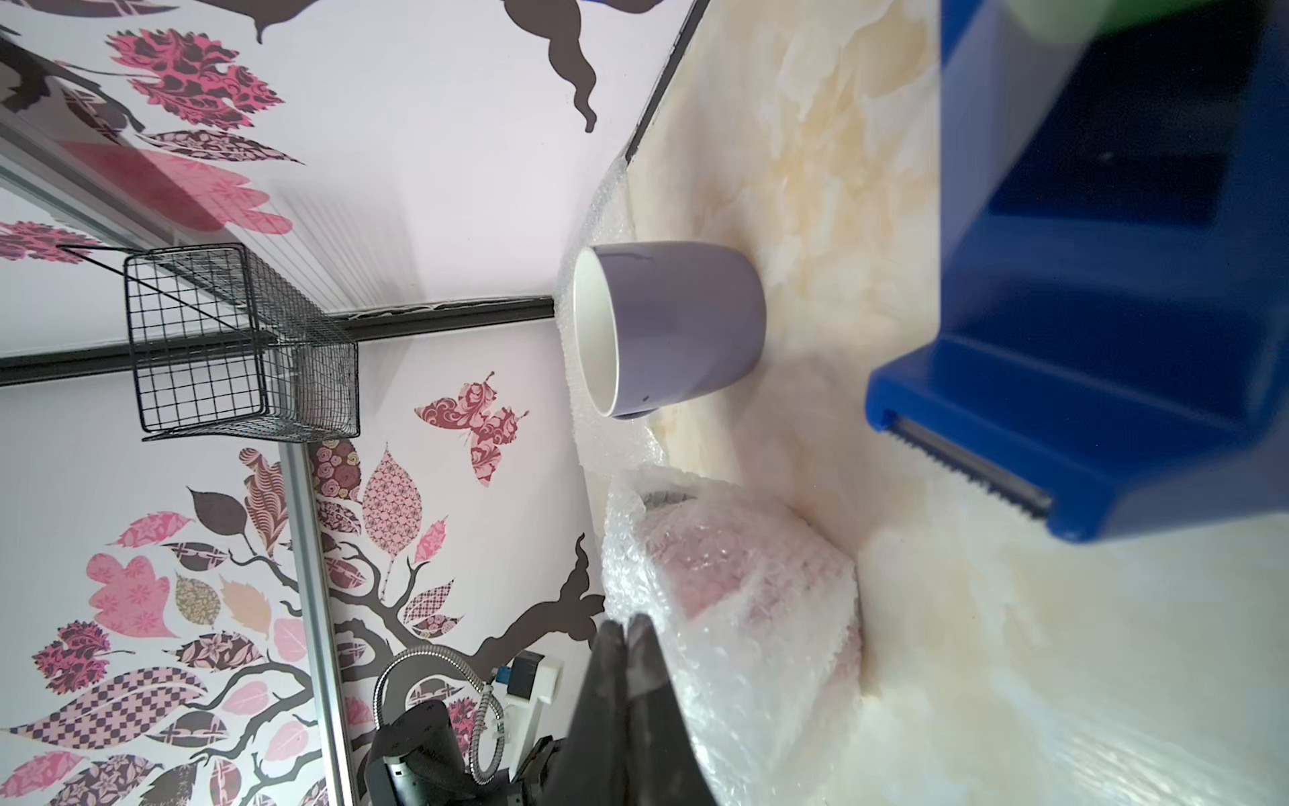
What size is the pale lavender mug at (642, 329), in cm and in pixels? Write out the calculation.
Real size ≈ 11.5 cm
Edges: (576, 335), (765, 318)
Apparent size = √((765 - 576)² + (335 - 318)²) = 190 px
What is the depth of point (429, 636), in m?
0.742
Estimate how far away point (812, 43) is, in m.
0.186
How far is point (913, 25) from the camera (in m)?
0.147
